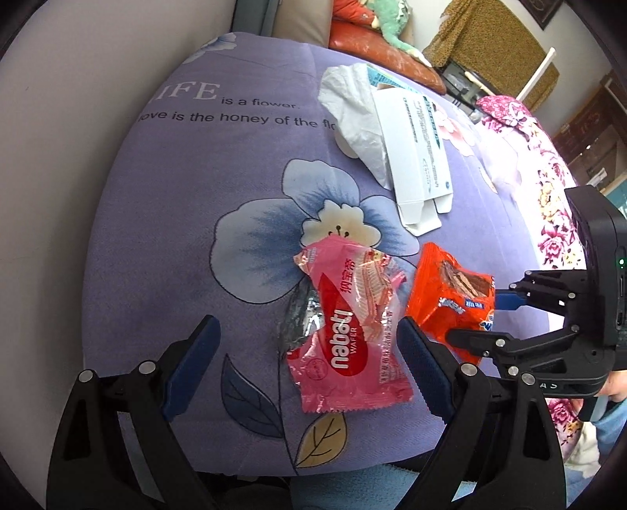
Q: How far does the pink wafer wrapper at x=349, y=334 lie from the point of view of this shot?
[a] 0.061 metres [b] 0.134 metres
A: [b] 0.134 metres
Q: For the log: distance between the spot at pixel x=431, y=320 and the orange wrapper at x=442, y=298?
A: 0.018 metres.
Q: How far off is the orange wrapper at x=442, y=298 from whoever took this picture?
[a] 0.077 metres [b] 0.275 metres [c] 0.522 metres [d] 0.145 metres
A: [d] 0.145 metres
Q: whats closer to the camera the spot at pixel x=478, y=192 or the spot at pixel x=339, y=270
[a] the spot at pixel x=339, y=270 [b] the spot at pixel x=478, y=192
A: [a] the spot at pixel x=339, y=270
Q: please estimate depth for the spot at pixel x=431, y=320
[a] 0.054 metres [b] 0.107 metres [c] 0.150 metres [d] 0.076 metres
A: [c] 0.150 metres
Q: Could you tell me how far apart the spot at pixel x=347, y=326 and the pink wafer wrapper at x=349, y=334 really are?
A: 0.005 metres.
Q: Compared with the spot at pixel x=307, y=156, is the spot at pixel x=174, y=319 farther from the camera?
[a] Yes [b] No
A: [b] No
Q: Could you estimate how far the spot at pixel x=472, y=336 is from the camera?
[a] 0.477 metres [b] 0.256 metres [c] 0.138 metres
A: [c] 0.138 metres
